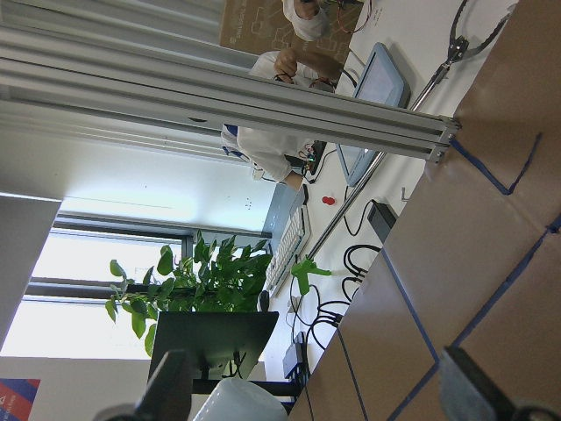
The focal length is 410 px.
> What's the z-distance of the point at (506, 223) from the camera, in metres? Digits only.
0.497
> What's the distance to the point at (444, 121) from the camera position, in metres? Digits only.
0.585
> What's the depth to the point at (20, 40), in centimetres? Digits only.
44.1
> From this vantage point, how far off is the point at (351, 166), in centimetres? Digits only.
102.8
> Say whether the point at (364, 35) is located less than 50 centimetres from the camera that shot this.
no
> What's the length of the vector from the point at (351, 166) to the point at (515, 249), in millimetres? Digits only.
580
